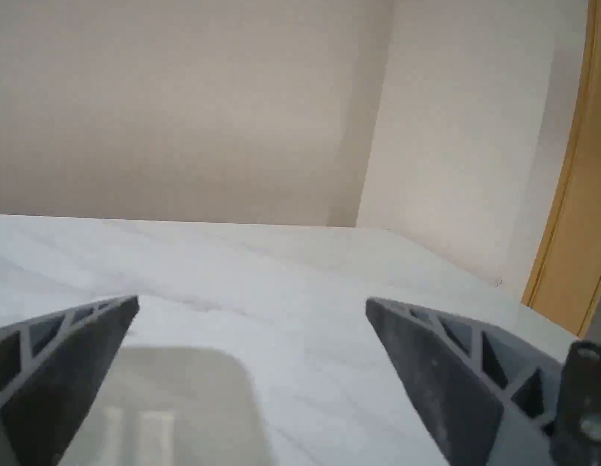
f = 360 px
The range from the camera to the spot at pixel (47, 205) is 33.5 inches.
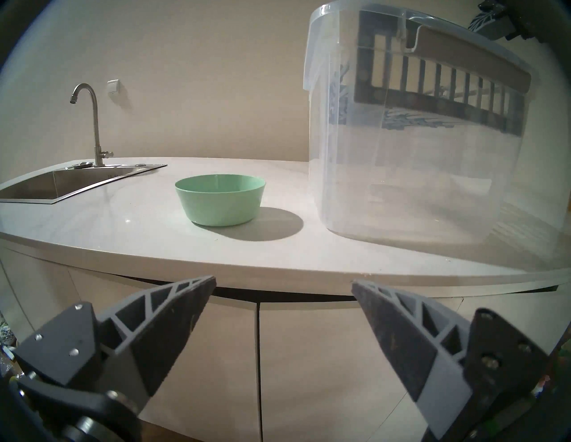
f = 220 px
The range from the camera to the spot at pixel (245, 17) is 35.4 inches.
